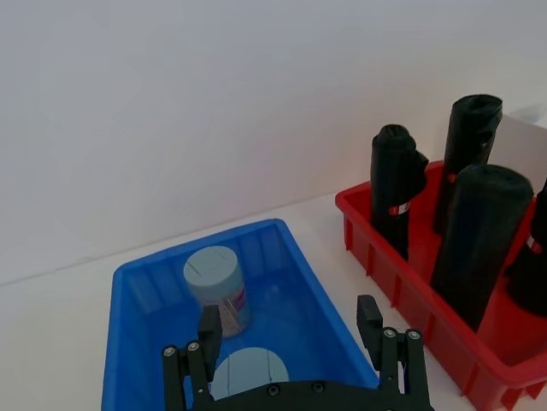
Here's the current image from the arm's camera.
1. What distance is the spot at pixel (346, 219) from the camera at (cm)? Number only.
37.8
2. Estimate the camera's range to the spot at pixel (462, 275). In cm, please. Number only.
24.6
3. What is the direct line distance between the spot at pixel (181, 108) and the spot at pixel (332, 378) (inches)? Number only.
12.3
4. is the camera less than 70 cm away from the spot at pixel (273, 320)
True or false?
true
